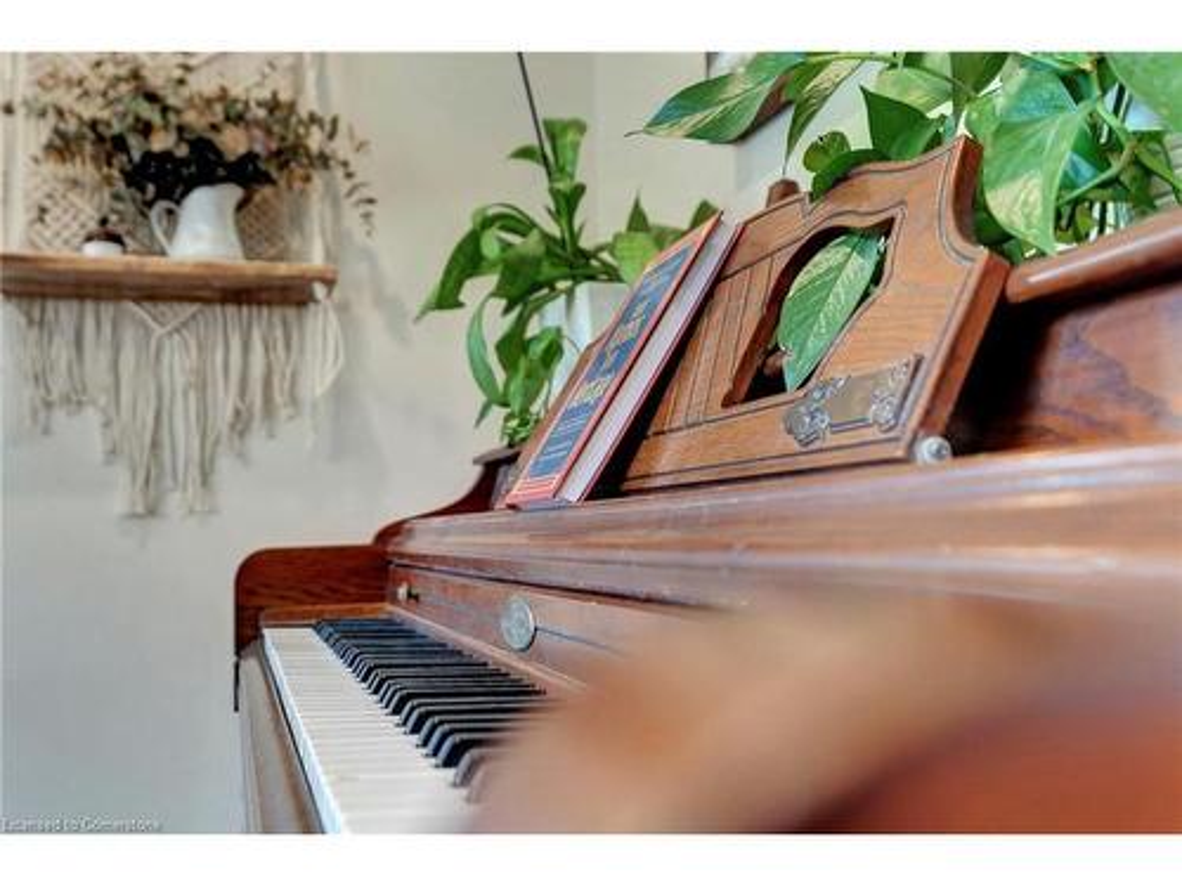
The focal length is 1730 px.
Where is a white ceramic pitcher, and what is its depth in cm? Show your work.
Position in the image: (199, 223)
Endpoints: (152, 232), (232, 216)
Span in the image = √((232 - 152)² + (232 - 216)²) = 82 px
Actual span ≈ 16.0 cm
Distance = focal length × actual span / span in the image = 1730 × 16.0 / 82 = 337.6 cm
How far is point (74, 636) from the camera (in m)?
3.362
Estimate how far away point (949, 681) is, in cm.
89.1
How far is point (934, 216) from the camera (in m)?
1.309
